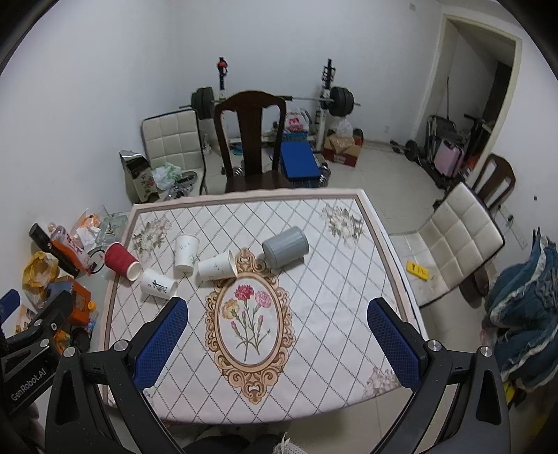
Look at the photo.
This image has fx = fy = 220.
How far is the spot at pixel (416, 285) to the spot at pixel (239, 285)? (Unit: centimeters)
Around 85.2cm, point to point.

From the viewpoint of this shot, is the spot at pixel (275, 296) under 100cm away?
yes

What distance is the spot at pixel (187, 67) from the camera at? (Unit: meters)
1.494m, roughly.

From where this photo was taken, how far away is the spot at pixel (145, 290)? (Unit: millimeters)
About 470mm.

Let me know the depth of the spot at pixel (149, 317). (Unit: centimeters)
47.0cm or so.

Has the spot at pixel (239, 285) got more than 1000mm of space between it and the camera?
no

